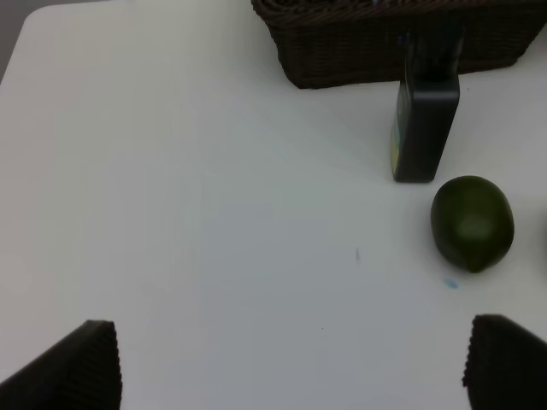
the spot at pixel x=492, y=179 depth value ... 0.45 metres.
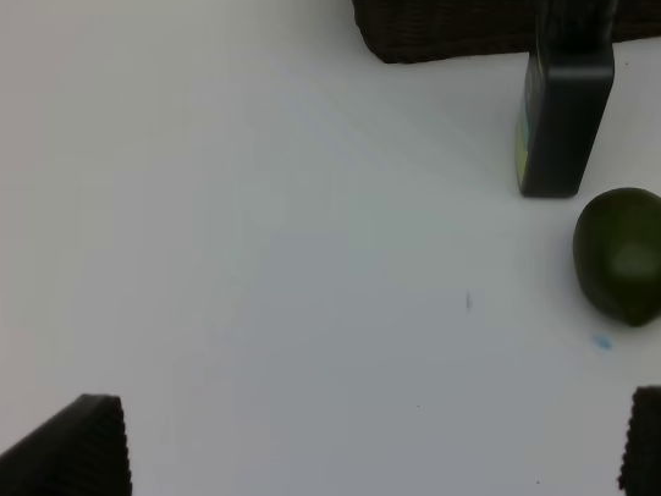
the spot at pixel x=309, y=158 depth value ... 0.47 metres.
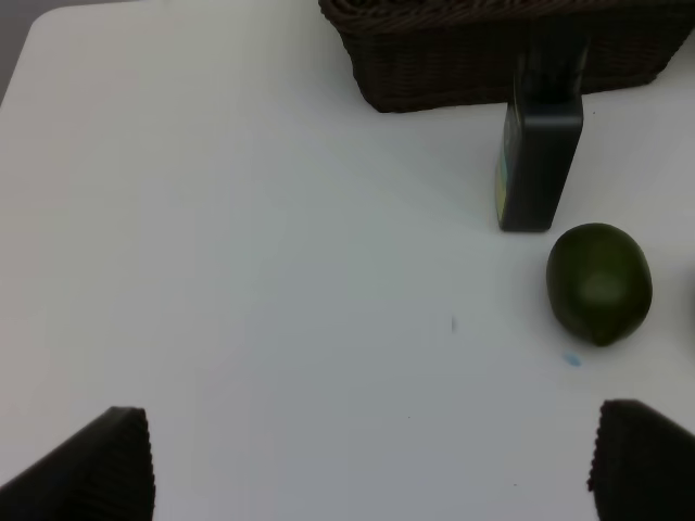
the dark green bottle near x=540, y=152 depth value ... 0.38 metres.
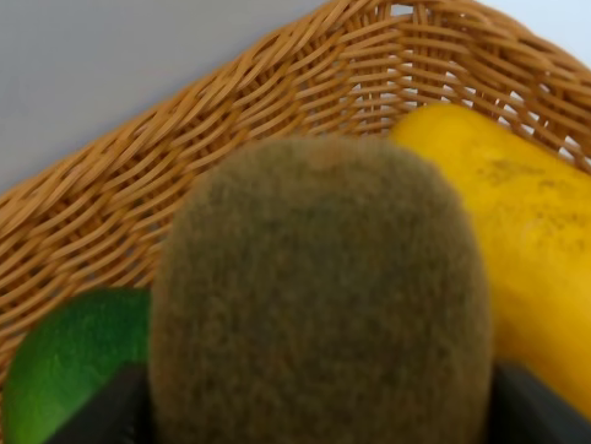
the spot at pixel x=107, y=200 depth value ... 0.26 metres.
